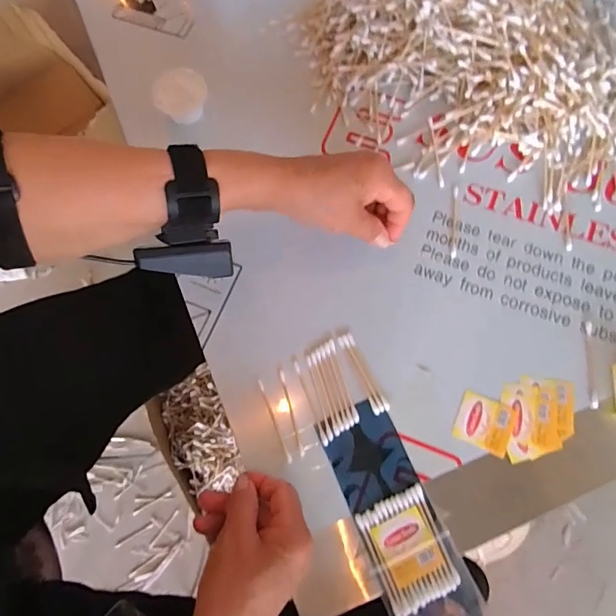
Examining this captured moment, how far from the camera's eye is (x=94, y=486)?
790 mm

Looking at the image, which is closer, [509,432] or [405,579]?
[405,579]

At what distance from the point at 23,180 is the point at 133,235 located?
0.249 feet

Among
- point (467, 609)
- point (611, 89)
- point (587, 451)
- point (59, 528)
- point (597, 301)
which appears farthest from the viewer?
point (59, 528)

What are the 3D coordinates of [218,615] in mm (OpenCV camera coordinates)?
(-53, 181, 269)

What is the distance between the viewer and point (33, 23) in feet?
3.215

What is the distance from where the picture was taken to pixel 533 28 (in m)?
0.416

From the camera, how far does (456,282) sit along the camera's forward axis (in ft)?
1.348

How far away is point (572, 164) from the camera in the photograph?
1.423 feet

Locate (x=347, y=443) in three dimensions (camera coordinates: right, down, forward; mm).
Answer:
(32, 110, 370)

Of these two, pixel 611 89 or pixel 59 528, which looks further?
pixel 59 528

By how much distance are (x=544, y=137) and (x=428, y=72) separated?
129mm

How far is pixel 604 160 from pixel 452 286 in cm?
19.6

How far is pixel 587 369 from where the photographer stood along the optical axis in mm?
381

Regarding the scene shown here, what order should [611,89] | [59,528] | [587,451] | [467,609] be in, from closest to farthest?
[467,609], [587,451], [611,89], [59,528]

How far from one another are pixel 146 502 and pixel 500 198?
2.388ft

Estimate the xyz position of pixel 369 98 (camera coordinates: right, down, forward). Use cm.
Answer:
(6.4, -21.5, 46.9)

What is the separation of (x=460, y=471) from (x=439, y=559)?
66 millimetres

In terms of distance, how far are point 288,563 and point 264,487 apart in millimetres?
63

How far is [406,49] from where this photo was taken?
44.6 centimetres

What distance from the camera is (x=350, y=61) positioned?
0.466 m

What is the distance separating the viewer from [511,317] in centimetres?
39.9

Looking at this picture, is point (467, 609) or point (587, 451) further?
point (587, 451)
